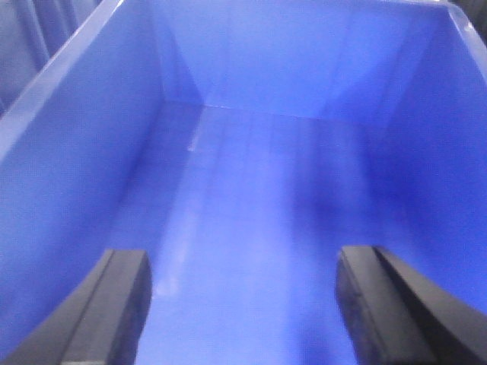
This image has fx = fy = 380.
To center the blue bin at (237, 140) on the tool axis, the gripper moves 3 millimetres to the left and 67 millimetres down.
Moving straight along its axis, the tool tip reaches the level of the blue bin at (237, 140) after 364 millimetres.
